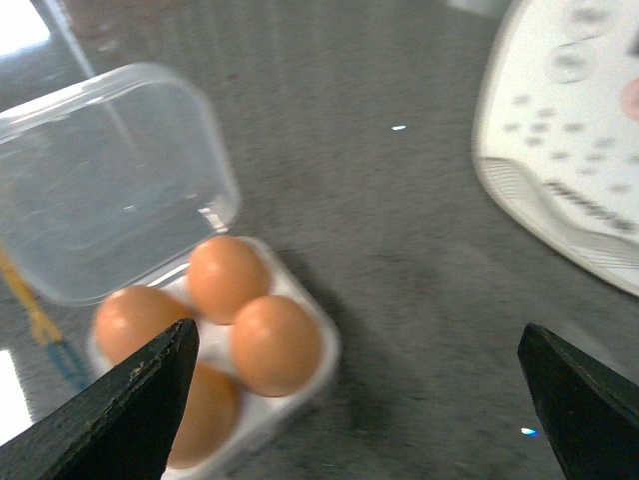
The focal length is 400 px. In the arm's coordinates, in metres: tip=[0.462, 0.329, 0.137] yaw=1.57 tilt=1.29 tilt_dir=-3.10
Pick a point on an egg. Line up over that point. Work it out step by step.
Egg: at (276, 337)
Where the gripper would land: (368, 464)
Error right in the image ≈ -0.034 m
Error up in the image ≈ 0.035 m
Image right, in the arm's axes = (cos(yaw), sin(yaw)) = (cos(1.57), sin(1.57)) = (0.001, 1.000)
Image up, in the arm's axes = (-sin(yaw), cos(yaw)) = (-1.000, 0.001)
Move = error right · image right + error up · image up = -0.034 · (0.001, 1.000) + 0.035 · (-1.000, 0.001) = (-0.035, -0.034) m
New position = tip + move = (0.462, 0.329) + (-0.035, -0.034) = (0.427, 0.295) m
Length of the move = √((-0.035)² + (-0.034)²) = 0.049 m
Lined up before the move (within 0.02 m)? 0.049 ≥ 0.02, so no
